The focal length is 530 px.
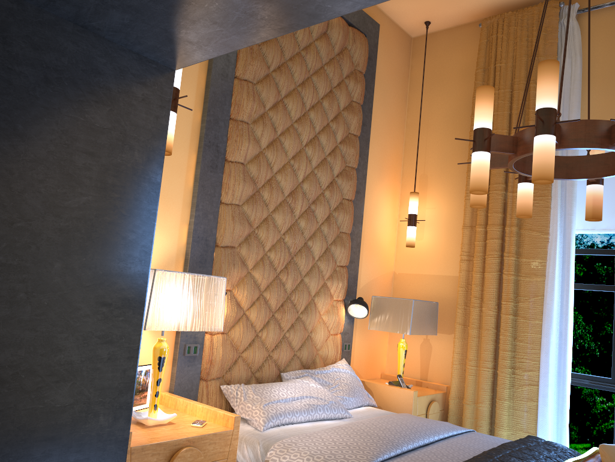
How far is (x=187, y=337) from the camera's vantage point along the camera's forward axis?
3386 mm

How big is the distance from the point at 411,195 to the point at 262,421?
2.75 meters

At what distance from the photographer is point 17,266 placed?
148cm

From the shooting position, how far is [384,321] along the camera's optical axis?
181 inches

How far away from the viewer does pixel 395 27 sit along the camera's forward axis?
17.7 ft

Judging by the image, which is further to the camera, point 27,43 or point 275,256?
point 275,256

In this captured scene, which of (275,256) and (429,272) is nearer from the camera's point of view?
(275,256)

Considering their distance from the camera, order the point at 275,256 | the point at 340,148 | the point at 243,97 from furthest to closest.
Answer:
1. the point at 340,148
2. the point at 275,256
3. the point at 243,97

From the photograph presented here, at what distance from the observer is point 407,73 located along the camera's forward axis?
5.60 metres

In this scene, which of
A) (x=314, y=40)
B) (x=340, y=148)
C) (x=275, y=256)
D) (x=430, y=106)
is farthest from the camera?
(x=430, y=106)

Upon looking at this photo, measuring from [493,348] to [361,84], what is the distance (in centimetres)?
255

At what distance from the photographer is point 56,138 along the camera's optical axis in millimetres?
1556

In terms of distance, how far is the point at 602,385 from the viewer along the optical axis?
4309mm

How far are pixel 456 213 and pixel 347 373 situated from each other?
6.20 feet

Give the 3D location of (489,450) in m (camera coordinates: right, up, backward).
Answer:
(1.02, -1.17, -2.99)

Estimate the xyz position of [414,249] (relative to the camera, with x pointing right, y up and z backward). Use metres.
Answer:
(1.06, -0.07, -5.30)

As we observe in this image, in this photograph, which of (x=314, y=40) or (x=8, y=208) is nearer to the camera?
(x=8, y=208)

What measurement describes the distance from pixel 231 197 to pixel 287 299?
944 millimetres

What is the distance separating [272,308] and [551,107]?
237 cm

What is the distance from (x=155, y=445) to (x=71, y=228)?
1.31m

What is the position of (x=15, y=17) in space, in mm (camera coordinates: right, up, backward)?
(-804, 619, -1467)

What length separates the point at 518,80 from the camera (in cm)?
467

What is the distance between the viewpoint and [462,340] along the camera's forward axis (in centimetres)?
468
